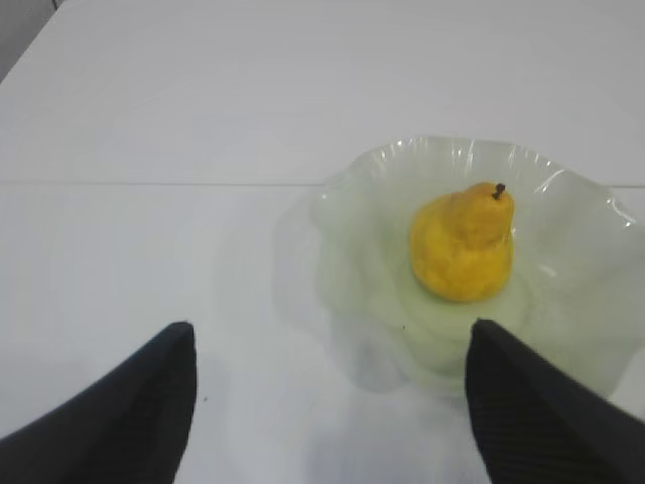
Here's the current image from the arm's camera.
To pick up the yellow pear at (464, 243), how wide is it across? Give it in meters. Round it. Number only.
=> 0.07
